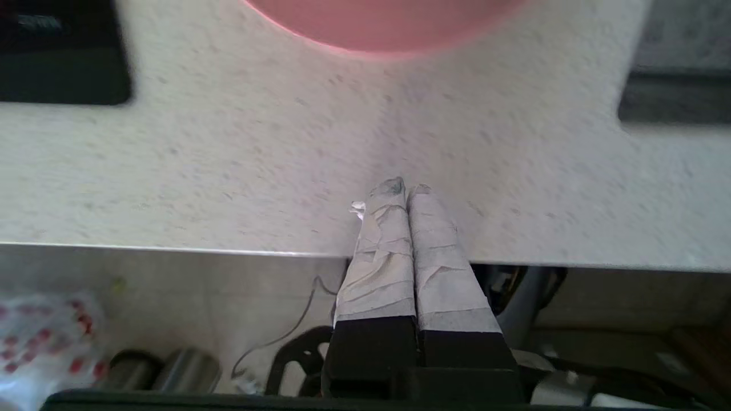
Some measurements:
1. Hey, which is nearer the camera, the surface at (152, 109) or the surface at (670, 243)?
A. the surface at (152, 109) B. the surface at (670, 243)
A. the surface at (152, 109)
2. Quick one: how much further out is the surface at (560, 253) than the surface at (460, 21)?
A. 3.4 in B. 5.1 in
A. 3.4 in
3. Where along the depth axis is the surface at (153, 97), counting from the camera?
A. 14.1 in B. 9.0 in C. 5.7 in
B. 9.0 in
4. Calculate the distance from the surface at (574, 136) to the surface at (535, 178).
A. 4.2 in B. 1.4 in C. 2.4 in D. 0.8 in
B. 1.4 in
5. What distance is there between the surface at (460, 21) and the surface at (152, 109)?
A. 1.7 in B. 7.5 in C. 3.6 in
B. 7.5 in
